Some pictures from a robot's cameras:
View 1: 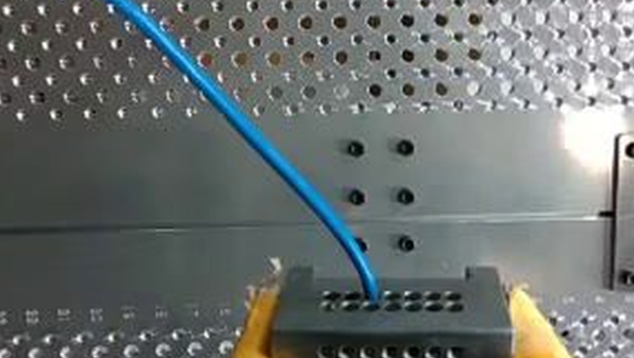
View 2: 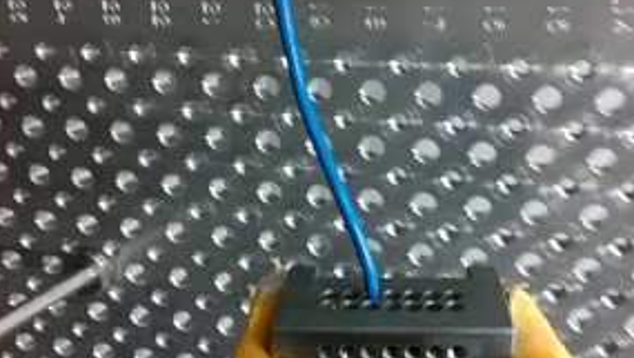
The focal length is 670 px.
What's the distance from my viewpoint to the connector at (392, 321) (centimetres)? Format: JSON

{"result_cm": 11.1}

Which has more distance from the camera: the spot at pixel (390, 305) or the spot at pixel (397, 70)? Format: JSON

{"result": "spot at pixel (397, 70)"}

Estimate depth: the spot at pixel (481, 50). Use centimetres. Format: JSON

{"result_cm": 22.3}

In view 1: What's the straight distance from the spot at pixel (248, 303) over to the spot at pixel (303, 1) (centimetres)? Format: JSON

{"result_cm": 18.8}

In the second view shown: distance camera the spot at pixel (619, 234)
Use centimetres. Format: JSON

{"result_cm": 22.4}

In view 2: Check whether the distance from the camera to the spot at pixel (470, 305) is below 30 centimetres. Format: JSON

{"result": true}

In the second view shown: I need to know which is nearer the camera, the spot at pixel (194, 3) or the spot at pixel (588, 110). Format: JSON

{"result": "spot at pixel (588, 110)"}

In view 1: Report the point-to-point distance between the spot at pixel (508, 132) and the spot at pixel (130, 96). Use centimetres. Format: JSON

{"result_cm": 22.8}

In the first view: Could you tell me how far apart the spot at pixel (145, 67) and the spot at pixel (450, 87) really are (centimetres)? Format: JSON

{"result_cm": 18.1}

